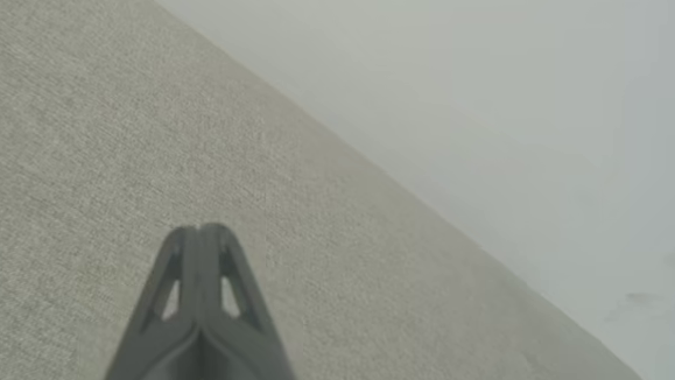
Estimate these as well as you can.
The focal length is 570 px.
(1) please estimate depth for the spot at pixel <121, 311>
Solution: Maybe 204 millimeters.
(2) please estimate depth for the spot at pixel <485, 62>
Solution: Maybe 681 millimeters.
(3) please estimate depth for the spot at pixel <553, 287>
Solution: Maybe 891 millimeters.
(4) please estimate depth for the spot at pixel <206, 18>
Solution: Maybe 626 millimeters.
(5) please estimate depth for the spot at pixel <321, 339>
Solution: Maybe 281 millimeters.
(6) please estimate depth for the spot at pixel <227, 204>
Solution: Maybe 294 millimeters.
